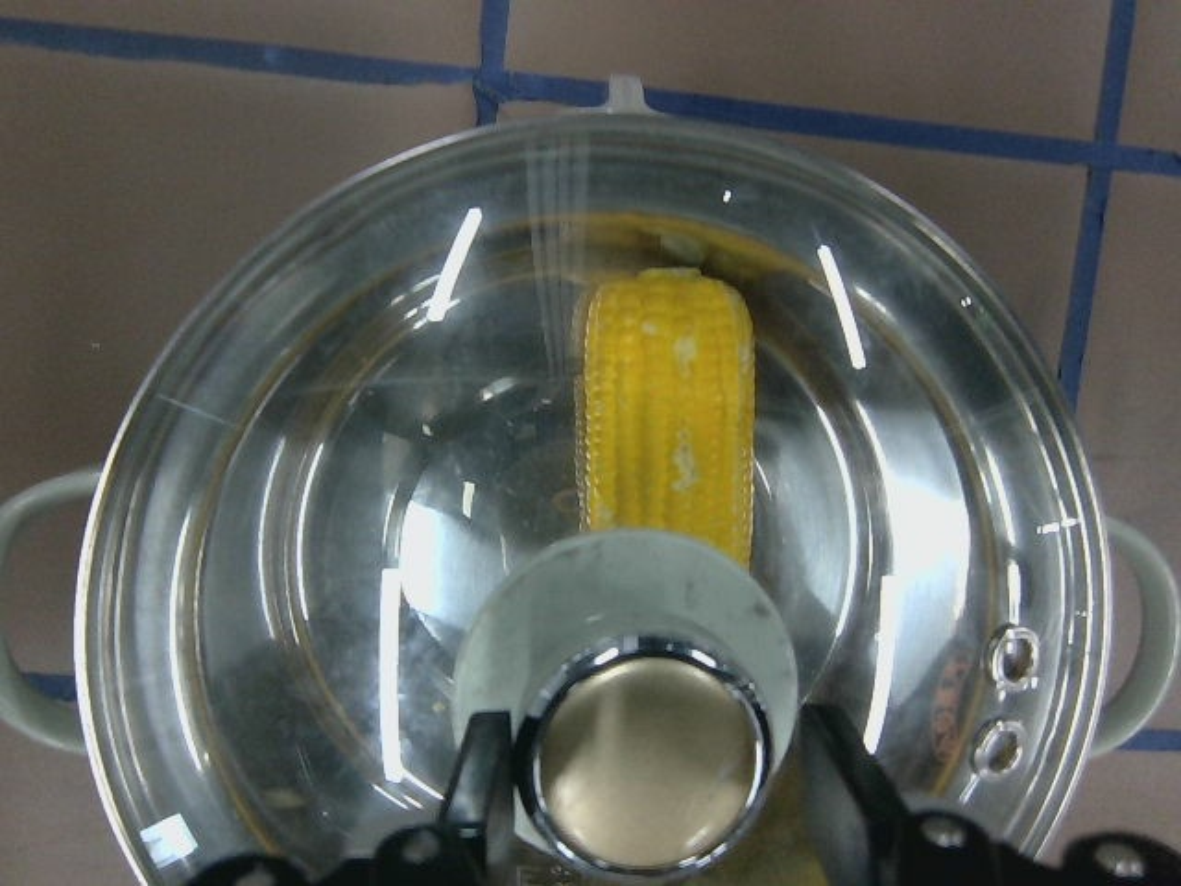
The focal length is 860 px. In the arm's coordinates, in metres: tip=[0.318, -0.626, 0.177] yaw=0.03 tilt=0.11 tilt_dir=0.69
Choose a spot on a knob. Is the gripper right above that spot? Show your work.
Knob: at (641, 778)
Going straight down, the gripper lands at: (657, 752)
Offset right in the picture ≈ -0.004 m
Offset up in the picture ≈ 0.000 m
Picture right, in the arm's axes = (cos(yaw), sin(yaw)) = (cos(0.03), sin(0.03)) = (1.000, 0.030)
Picture up, in the arm's axes = (-sin(yaw), cos(yaw)) = (-0.030, 1.000)
Move = offset right × picture right + offset up × picture up = -0.004 × (1.000, 0.030) + 0.000 × (-0.030, 1.000) = (-0.004, 0.000) m
New position = tip + move = (0.318, -0.626) + (-0.004, 0.000) = (0.314, -0.626) m
Length of the move = √((-0.004)² + 0.000²) = 0.004 m
Lined up (within 0.02 m)? 0.004 < 0.02, so yes
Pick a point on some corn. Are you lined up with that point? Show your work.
Corn: at (670, 423)
Going straight down, the gripper lands at: (657, 752)
Offset right in the picture ≈ 0.018 m
Offset up in the picture ≈ 0.059 m
Picture right, in the arm's axes = (cos(yaw), sin(yaw)) = (cos(0.03), sin(0.03)) = (1.000, 0.030)
Picture up, in the arm's axes = (-sin(yaw), cos(yaw)) = (-0.030, 1.000)
Move = offset right × picture right + offset up × picture up = 0.018 × (1.000, 0.030) + 0.059 × (-0.030, 1.000) = (0.016, 0.060) m
New position = tip + move = (0.318, -0.626) + (0.016, 0.060) = (0.334, -0.566) m
Length of the move = √(0.016² + 0.060²) = 0.062 m
Lined up (within 0.02 m)? 0.062 ≥ 0.02, so no
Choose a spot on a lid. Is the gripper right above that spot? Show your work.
Lid: at (277, 554)
Going straight down, the gripper lands at: (657, 752)
Offset right in the picture ≈ -0.090 m
Offset up in the picture ≈ 0.027 m
Picture right, in the arm's axes = (cos(yaw), sin(yaw)) = (cos(0.03), sin(0.03)) = (1.000, 0.030)
Picture up, in the arm's axes = (-sin(yaw), cos(yaw)) = (-0.030, 1.000)
Move = offset right × picture right + offset up × picture up = -0.090 × (1.000, 0.030) + 0.027 × (-0.030, 1.000) = (-0.091, 0.024) m
New position = tip + move = (0.318, -0.626) + (-0.091, 0.024) = (0.227, -0.602) m
Length of the move = √((-0.091)² + 0.024²) = 0.094 m
Lined up (within 0.02 m)? 0.094 ≥ 0.02, so no
